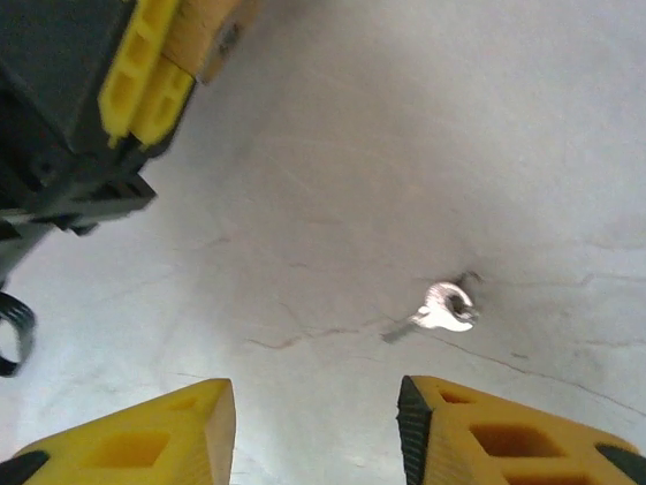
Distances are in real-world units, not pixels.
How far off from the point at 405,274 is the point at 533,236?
0.133 feet

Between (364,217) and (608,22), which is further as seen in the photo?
(364,217)

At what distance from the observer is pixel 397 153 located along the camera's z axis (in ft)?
0.490

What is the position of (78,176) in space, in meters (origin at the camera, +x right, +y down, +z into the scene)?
(-0.063, -0.017, 0.113)

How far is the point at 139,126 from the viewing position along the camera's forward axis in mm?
132

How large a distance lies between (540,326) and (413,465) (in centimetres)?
6.3

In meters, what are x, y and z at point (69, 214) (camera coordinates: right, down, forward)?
(-0.074, -0.008, 0.130)

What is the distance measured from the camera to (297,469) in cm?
17.8

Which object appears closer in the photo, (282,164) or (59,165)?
(59,165)

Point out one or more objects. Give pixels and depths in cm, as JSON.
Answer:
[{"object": "pale bare table", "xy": [488, 105], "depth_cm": 13.2}]

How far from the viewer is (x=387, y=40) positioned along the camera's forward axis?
150mm

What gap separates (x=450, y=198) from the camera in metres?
0.140

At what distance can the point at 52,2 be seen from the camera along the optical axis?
97mm

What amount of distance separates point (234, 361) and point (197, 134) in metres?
0.104

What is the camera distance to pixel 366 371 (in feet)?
0.521

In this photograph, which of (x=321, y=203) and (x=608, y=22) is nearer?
(x=608, y=22)

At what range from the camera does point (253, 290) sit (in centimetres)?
18.9

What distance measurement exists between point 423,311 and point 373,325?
1.9 cm
